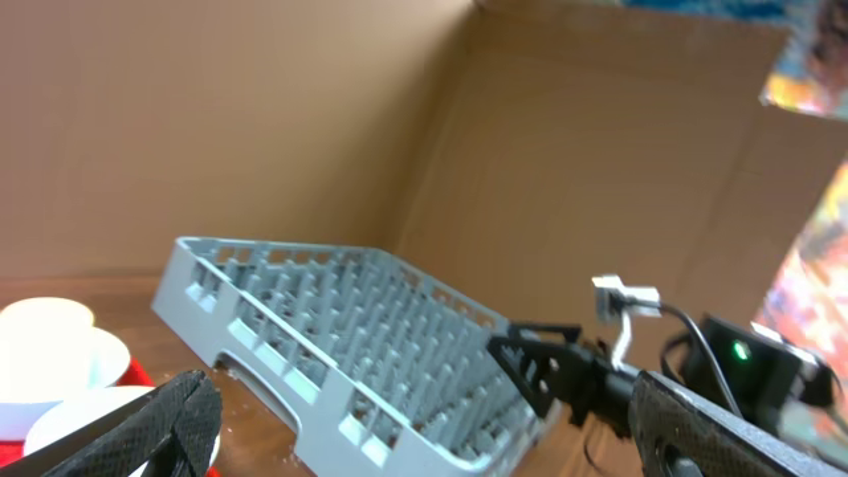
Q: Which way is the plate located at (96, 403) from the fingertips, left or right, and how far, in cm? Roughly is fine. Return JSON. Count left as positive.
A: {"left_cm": 26}
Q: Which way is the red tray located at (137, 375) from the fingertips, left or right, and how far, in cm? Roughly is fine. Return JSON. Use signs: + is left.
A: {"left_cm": 29}
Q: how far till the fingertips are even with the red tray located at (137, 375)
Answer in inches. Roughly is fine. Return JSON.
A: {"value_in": 10}
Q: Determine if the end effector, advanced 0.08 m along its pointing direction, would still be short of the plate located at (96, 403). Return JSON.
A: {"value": true}
